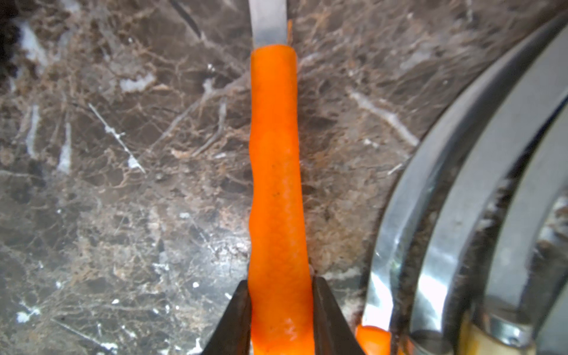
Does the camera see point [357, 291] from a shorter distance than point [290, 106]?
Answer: nope
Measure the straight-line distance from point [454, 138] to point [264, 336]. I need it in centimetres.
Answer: About 10.2 centimeters, straight-line.
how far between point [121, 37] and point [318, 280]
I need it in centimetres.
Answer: Around 12.5 centimeters.
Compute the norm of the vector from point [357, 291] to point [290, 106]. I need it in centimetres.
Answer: Roughly 8.6 centimeters in a straight line.
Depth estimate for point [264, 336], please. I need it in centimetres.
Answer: 7.8 centimeters or so.
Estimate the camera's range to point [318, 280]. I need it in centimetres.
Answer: I'd estimate 9.0 centimeters.
